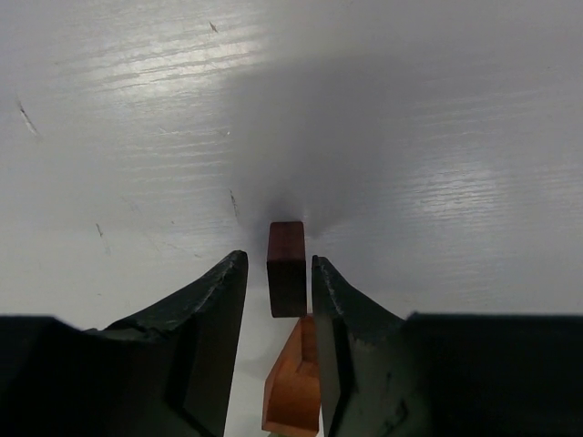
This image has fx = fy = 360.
[request] The orange-red arch seen at (293,387) nearer to the lens than the dark brown cube seen at (287,274)? Write 1 for yes and 0 for no.
[reply] 0
[request] Which is farther away in this picture, the surface at (131,262) or the surface at (494,35)?
[reply] the surface at (131,262)
[request] Which is the closer of the two, the surface at (384,106) or the surface at (422,276)?
[reply] the surface at (384,106)
